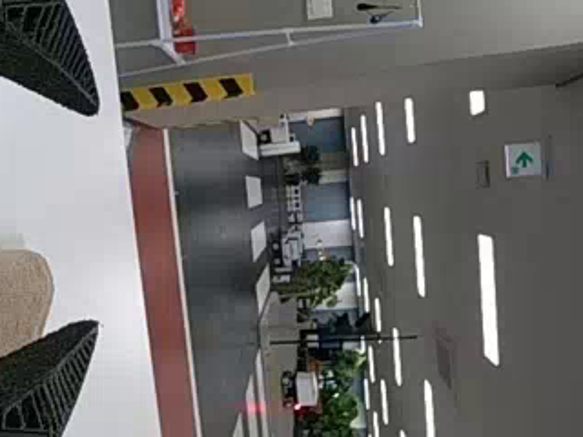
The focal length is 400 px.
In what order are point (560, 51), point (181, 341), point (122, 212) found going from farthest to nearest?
point (181, 341), point (560, 51), point (122, 212)

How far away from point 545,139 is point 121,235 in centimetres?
319.9

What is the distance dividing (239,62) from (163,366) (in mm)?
2149

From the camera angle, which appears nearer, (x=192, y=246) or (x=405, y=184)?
(x=192, y=246)

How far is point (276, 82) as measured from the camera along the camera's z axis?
1.996 m

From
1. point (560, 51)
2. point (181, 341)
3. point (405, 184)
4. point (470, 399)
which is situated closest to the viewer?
point (560, 51)

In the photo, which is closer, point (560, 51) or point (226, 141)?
point (560, 51)

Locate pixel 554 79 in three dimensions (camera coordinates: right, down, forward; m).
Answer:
(1.591, -0.848, 2.520)

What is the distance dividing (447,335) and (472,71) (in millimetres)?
4182

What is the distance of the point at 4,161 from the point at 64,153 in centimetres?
7.8

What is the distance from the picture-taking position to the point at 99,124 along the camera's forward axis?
42.7 centimetres

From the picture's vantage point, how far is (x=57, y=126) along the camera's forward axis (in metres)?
0.355

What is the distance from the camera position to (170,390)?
288.7 centimetres

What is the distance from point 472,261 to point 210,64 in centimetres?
357.0

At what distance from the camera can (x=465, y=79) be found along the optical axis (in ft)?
7.681

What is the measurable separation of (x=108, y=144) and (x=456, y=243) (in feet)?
16.004

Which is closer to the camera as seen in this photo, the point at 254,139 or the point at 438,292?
the point at 438,292

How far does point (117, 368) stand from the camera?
43.0 cm

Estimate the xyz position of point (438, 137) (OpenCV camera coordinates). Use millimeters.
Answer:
(1839, -1027, 5150)

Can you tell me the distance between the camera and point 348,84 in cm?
214.0

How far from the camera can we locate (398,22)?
5.636 feet

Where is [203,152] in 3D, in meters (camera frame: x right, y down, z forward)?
(-0.960, -0.718, 4.196)

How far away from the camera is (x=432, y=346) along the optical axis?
19.989ft
